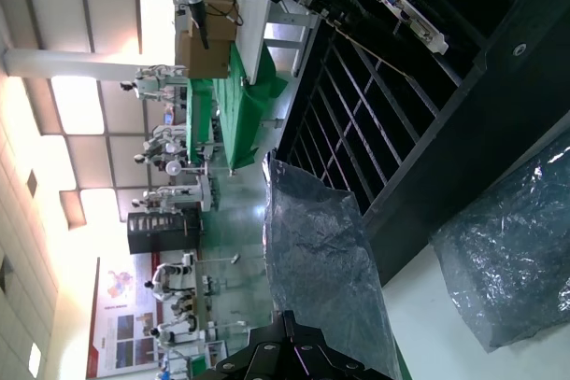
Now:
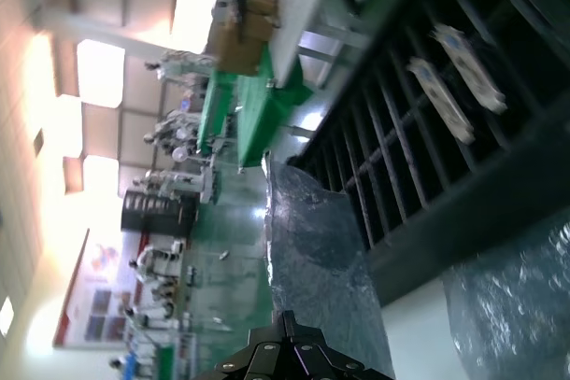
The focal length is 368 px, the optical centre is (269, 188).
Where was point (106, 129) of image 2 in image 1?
[96, 157]
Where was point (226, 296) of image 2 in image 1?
[246, 298]
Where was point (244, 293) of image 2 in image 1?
[263, 292]
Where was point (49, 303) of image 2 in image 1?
[75, 339]
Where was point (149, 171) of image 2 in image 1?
[146, 190]
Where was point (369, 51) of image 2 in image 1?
[321, 31]
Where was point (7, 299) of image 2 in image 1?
[33, 343]
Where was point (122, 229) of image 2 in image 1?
[132, 252]
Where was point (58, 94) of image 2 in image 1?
[41, 132]
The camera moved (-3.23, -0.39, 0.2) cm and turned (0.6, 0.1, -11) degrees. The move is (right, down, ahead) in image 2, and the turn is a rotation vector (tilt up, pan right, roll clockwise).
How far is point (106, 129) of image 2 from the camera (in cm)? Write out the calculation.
In image 1: (96, 157)
Lens distortion: small
With the camera's turn undone = (96, 157) rotated by (-0.6, -0.1, 11) degrees = (104, 128)
Parallax in x = 104 − 106 = -2 px, too small to triangulate
Depth by eye ≈ 757.7 cm
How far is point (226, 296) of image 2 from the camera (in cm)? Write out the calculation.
In image 1: (246, 298)
Lens distortion: small
With the camera's turn undone = (246, 298) rotated by (-0.6, -0.1, 11) degrees = (224, 296)
Parallax in x = 224 − 226 = -2 px, too small to triangulate
Depth by eye ≈ 505.8 cm
